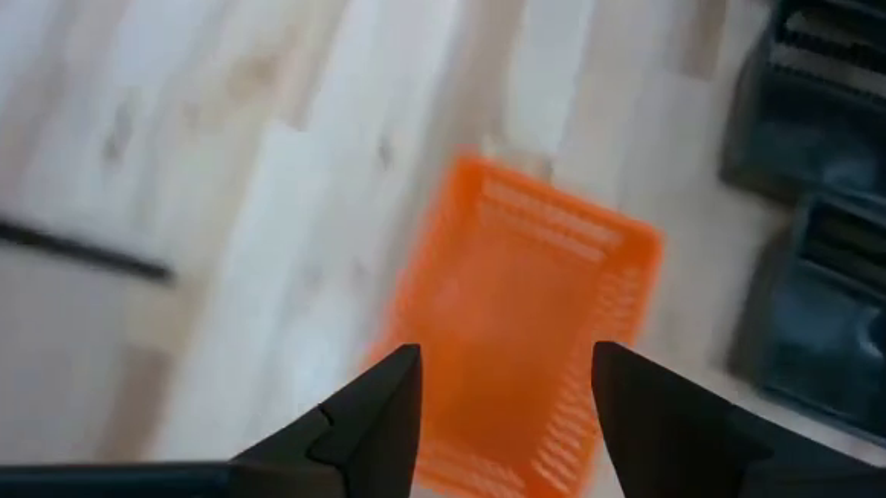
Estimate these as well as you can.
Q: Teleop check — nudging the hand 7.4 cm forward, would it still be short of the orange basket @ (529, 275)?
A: Yep.
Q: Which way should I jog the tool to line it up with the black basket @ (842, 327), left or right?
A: right
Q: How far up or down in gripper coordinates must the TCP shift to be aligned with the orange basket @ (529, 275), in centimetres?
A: down 4.2
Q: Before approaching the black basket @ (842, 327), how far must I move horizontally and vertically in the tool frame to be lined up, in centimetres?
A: right 21.6, down 7.1
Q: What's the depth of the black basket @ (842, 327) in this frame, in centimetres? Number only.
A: 29.2
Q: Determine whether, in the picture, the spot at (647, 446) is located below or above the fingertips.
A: Below.
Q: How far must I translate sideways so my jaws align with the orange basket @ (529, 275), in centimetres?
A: right 2.9
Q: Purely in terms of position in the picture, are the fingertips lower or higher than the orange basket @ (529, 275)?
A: Lower.
